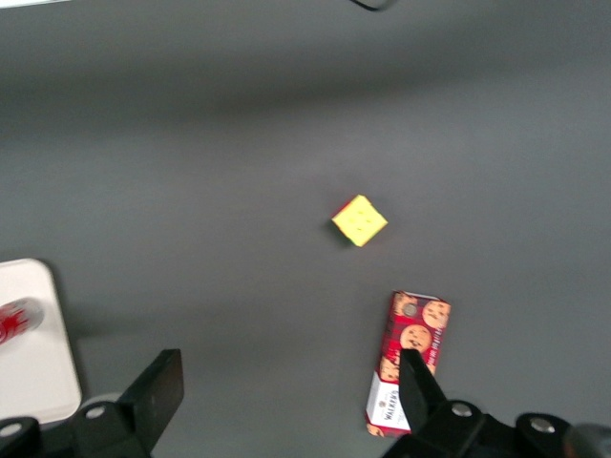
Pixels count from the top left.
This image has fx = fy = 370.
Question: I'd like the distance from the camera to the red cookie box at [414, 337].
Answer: I'd say 58.9 centimetres.

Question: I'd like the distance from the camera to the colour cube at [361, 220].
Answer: I'd say 55.0 centimetres.

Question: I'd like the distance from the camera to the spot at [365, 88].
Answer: I'd say 58.5 centimetres.

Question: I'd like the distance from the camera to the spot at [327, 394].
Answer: I'd say 63.0 centimetres.

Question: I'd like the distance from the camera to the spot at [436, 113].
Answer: I'd say 59.7 centimetres.

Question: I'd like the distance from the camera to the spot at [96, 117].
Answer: I'd say 56.1 centimetres.

